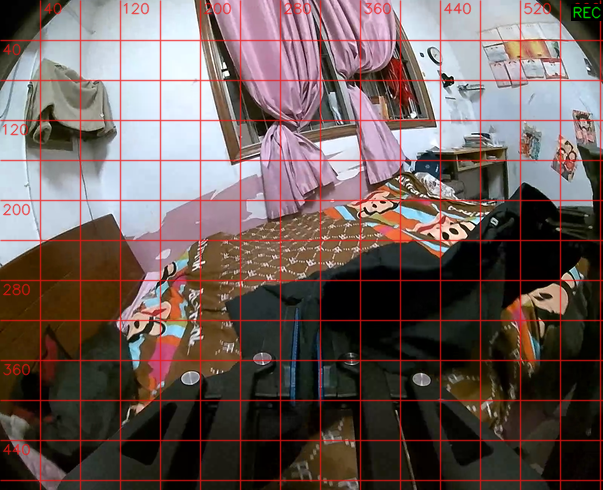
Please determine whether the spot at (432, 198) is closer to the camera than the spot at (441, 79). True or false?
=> true
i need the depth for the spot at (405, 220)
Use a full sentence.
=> From where the picture was taken, the spot at (405, 220) is about 1071 millimetres away.
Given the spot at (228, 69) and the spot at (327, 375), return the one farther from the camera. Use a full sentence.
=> In terms of distance to the camera, between the spot at (228, 69) and the spot at (327, 375) the larger belongs to the spot at (228, 69).
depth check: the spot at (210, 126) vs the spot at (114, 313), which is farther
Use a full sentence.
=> Between the spot at (114, 313) and the spot at (210, 126), the one that lies farther from the camera is the spot at (210, 126).
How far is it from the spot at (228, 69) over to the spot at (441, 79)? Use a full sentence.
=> The distance separating the spot at (228, 69) and the spot at (441, 79) is roughly 1997 millimetres.
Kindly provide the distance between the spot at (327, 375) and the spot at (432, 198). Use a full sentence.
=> The spot at (327, 375) and the spot at (432, 198) are 1506 millimetres apart.
